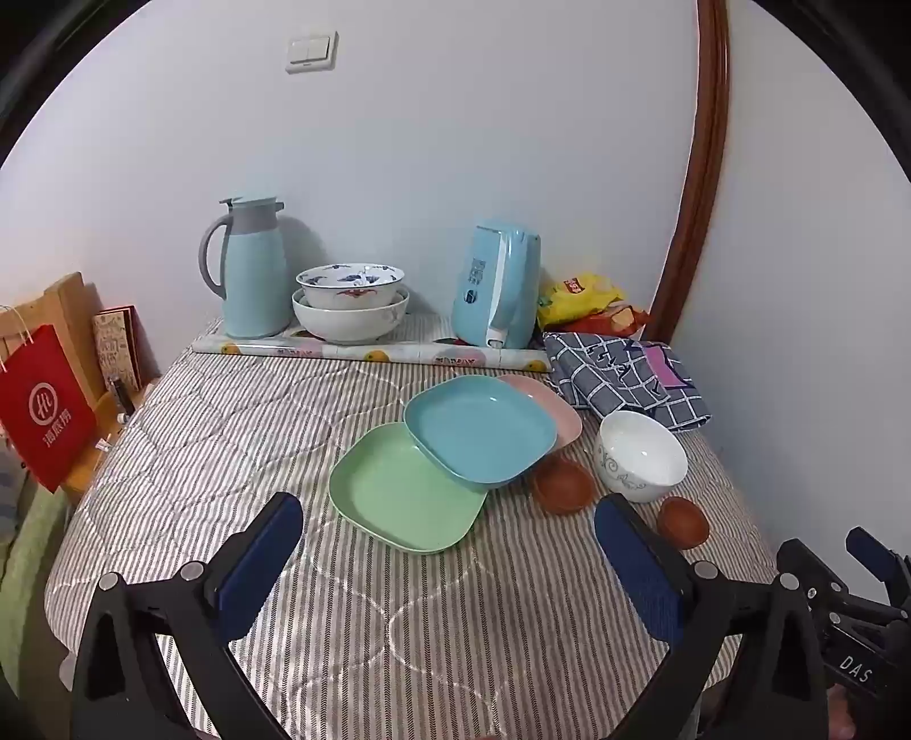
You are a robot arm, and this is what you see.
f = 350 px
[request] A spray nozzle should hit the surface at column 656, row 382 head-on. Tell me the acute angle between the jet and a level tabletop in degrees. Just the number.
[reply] 65
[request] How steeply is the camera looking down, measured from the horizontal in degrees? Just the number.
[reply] 33
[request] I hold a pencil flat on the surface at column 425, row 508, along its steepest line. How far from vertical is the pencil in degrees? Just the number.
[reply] 84
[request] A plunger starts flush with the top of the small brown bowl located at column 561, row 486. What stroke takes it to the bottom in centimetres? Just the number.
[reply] 1.9
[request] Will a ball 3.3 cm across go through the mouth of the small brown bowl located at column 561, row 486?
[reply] yes
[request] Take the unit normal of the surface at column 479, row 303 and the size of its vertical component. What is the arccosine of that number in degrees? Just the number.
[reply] 81
